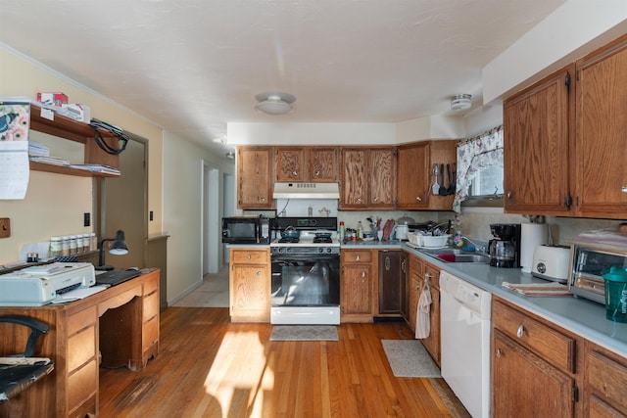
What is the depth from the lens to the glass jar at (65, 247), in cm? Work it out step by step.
Edge pixels: (65, 236), (65, 256)
True span across the view ≈ 15.2 cm
Span in pixels = 256 - 236 = 20 px
Focal length ≈ 310 px
Depth = focal length * true span / span in pixels = 310 * 15.2 / 20 = 235.6 cm
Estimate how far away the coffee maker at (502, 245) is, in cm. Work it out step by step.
Edge pixels: (504, 223), (504, 267)
True span across the view ≈ 31.3 cm
Span in pixels = 267 - 223 = 44 px
Depth = focal length * true span / span in pixels = 310 * 31.3 / 44 = 220.5 cm
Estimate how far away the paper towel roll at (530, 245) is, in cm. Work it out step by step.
Edge pixels: (532, 222), (530, 273)
True span across the view ≈ 33.4 cm
Span in pixels = sqrt((532 - 530)^2 + (273 - 222)^2) = 51 px
Depth = focal length * true span / span in pixels = 310 * 33.4 / 51 = 203.0 cm
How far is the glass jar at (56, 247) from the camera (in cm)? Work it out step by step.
Edge pixels: (56, 236), (55, 257)
True span across the view ≈ 15.2 cm
Span in pixels = sqrt((56 - 55)^2 + (257 - 236)^2) = 21 px
Depth = focal length * true span / span in pixels = 310 * 15.2 / 21 = 224.4 cm
